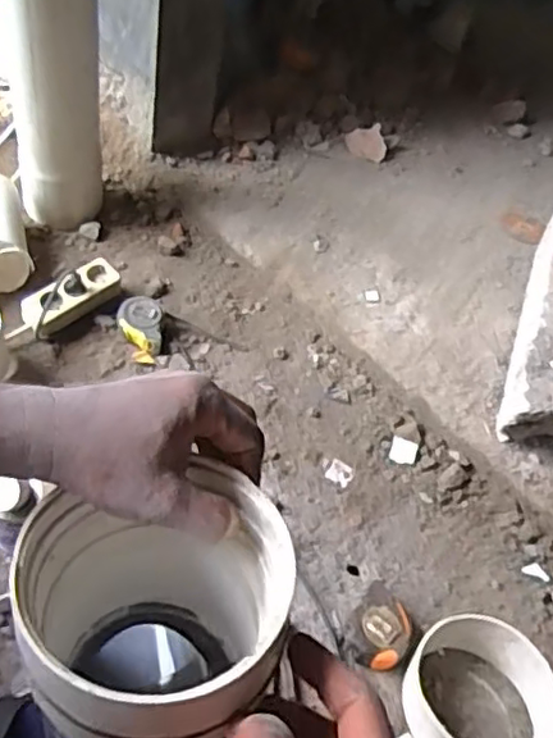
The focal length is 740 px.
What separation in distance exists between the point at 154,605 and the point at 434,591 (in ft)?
1.896

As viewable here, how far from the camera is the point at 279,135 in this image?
148.9 cm

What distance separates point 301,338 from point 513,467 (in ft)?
1.196

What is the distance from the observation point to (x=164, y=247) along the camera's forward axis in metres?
1.319

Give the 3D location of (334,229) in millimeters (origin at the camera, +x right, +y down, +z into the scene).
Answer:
(102, -248, 1313)

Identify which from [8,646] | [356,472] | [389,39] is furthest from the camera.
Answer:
[389,39]

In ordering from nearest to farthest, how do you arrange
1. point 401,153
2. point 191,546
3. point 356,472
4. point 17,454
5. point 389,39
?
point 17,454
point 191,546
point 356,472
point 401,153
point 389,39

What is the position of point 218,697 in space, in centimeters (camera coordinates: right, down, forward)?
(-2.6, 13.4, 32.7)

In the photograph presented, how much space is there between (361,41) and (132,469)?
5.281 feet

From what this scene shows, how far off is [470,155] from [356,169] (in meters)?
0.276

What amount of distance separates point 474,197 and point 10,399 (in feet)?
4.157

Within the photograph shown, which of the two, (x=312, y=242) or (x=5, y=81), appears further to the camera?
(x=5, y=81)

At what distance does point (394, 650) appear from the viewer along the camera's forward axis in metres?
0.881

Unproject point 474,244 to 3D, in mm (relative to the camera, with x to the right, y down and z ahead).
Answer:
(347, -225, 1342)

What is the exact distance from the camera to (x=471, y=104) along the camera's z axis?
1.713m

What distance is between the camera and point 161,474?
14.59 inches

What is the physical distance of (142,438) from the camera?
36.9cm

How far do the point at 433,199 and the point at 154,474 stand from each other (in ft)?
3.936

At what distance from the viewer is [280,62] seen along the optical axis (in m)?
1.465

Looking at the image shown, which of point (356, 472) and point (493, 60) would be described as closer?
point (356, 472)

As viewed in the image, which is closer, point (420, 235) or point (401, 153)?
point (420, 235)

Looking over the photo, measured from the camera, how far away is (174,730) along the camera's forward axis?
1.091 feet

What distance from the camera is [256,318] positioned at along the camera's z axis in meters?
1.244
